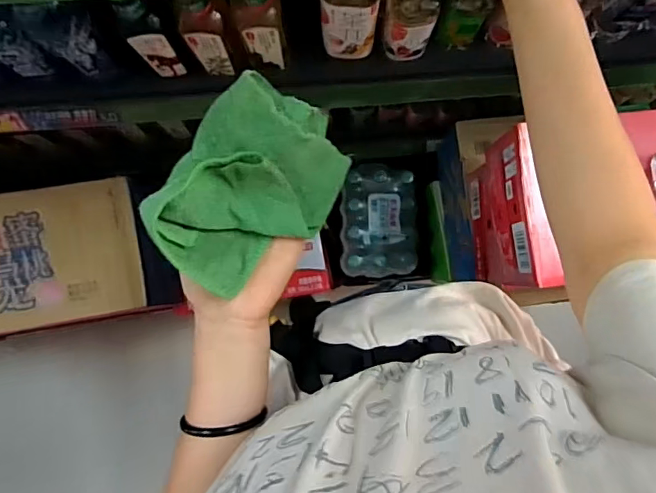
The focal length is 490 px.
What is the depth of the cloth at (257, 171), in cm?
38.8
